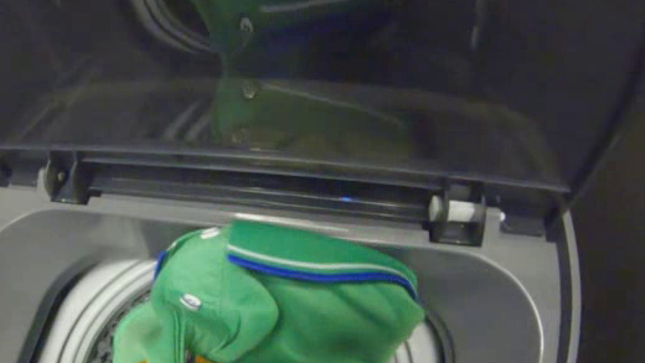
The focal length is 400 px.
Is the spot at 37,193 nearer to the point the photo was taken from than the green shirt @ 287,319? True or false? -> False.
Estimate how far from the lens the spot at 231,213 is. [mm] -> The camera is 204 millimetres from the spot at 231,213.
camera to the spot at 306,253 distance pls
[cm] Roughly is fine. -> Approximately 15 centimetres.
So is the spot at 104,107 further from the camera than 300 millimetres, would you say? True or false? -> False.
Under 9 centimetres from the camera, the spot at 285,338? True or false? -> False.
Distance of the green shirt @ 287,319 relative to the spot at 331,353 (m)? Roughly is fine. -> Straight line: 0.03 metres.
